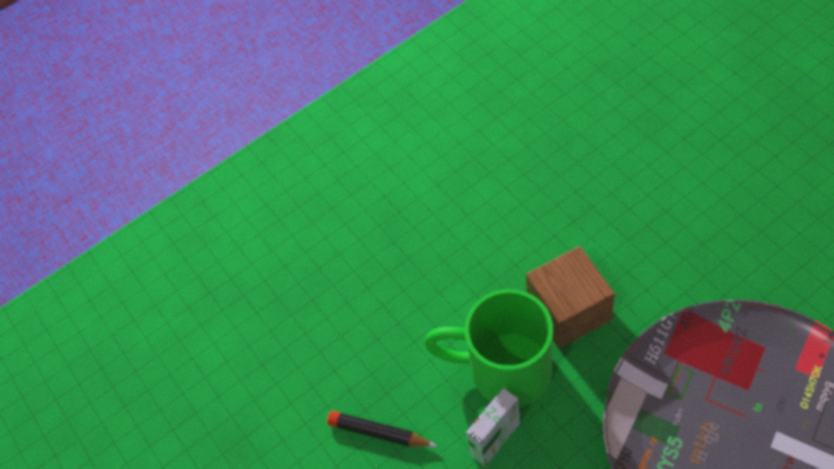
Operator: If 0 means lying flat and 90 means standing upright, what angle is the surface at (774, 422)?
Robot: Around 0 degrees
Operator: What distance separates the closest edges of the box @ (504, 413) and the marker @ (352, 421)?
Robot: Around 30mm
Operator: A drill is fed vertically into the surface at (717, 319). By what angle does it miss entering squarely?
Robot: Around 23 degrees
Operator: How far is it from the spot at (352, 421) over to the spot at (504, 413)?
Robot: Around 140mm
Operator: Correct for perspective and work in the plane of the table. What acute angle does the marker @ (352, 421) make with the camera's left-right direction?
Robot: Around 17 degrees
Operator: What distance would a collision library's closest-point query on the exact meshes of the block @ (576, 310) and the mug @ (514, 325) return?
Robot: Around 10mm
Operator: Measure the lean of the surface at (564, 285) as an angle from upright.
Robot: Around 90 degrees
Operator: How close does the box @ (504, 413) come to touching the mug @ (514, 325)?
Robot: Around 6mm
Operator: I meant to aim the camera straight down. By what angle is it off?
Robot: Around 31 degrees
